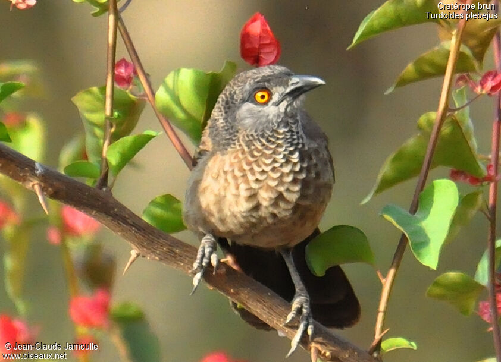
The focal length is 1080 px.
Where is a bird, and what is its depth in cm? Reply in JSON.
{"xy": [268, 195], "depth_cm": 55.4}
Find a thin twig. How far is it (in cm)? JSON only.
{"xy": [152, 95], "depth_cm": 50.5}
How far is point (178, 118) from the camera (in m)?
0.518
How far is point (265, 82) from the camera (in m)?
0.565
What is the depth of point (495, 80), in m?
0.468
